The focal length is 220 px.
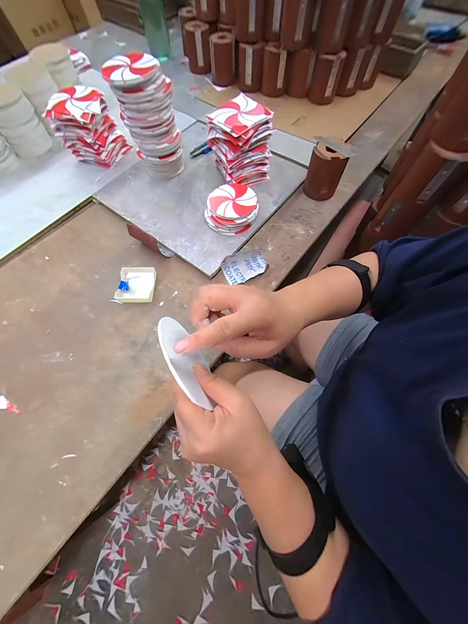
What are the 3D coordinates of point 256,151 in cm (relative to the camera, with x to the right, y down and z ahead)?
(5.1, -36.3, 50.3)

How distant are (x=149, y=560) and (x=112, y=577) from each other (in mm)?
130

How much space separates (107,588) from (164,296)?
1.064 m

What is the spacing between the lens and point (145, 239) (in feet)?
1.539

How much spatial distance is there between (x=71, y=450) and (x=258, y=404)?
307mm

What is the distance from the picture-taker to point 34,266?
492 mm

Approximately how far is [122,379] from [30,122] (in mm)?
712

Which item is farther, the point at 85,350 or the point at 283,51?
the point at 283,51

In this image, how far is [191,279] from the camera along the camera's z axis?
47.4 cm

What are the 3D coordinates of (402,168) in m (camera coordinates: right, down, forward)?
(0.378, -0.322, 0.500)

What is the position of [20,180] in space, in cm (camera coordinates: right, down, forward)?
(-56.2, -34.6, 58.5)

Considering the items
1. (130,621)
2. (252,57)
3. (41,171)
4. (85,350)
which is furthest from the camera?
(130,621)

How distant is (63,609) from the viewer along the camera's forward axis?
73.8 centimetres

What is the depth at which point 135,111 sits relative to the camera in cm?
43.2

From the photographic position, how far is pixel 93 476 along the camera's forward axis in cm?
33.8

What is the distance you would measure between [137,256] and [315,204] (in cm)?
43.7

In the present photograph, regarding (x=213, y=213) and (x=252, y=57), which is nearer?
(x=213, y=213)

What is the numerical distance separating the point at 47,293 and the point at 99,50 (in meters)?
1.045

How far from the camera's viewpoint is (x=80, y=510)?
1.048 ft

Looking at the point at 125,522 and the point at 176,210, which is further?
the point at 125,522

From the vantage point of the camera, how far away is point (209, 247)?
1.589 feet

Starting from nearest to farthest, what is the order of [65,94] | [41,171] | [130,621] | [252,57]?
[65,94] < [41,171] < [252,57] < [130,621]

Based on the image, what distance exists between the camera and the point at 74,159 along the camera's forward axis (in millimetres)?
596
